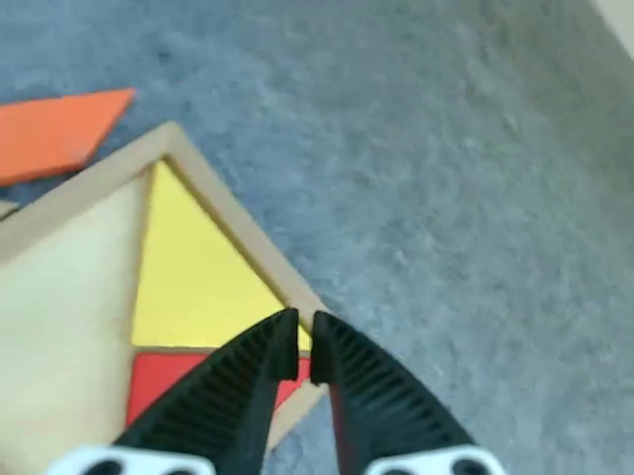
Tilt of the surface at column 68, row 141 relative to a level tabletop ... 2°
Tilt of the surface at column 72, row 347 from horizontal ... 2°
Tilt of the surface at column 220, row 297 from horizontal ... 0°
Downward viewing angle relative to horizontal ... 68°
